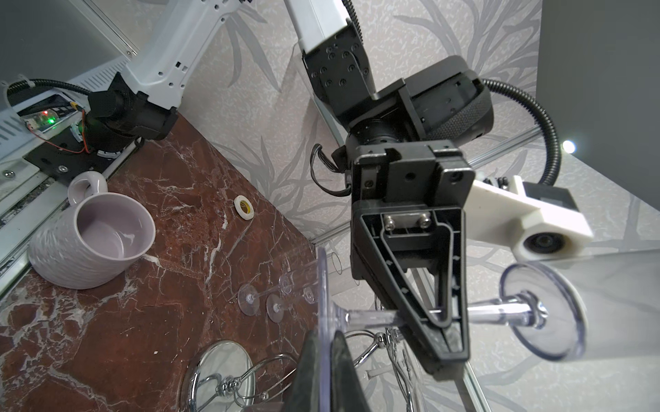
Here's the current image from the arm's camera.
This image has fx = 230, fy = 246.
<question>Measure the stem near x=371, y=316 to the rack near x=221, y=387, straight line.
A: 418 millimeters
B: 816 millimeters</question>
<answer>A: 418 millimeters</answer>
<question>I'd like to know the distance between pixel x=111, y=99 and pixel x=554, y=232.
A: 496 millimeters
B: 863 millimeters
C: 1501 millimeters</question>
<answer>A: 496 millimeters</answer>
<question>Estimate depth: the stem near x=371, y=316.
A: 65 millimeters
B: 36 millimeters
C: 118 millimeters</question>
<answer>C: 118 millimeters</answer>
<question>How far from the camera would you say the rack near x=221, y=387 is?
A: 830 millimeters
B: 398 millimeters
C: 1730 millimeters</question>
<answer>B: 398 millimeters</answer>
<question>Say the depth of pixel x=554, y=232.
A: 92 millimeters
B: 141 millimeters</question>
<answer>B: 141 millimeters</answer>
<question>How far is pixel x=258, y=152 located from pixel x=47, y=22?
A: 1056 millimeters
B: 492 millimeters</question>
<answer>B: 492 millimeters</answer>
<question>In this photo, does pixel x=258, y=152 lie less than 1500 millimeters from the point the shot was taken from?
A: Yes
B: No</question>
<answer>A: Yes</answer>
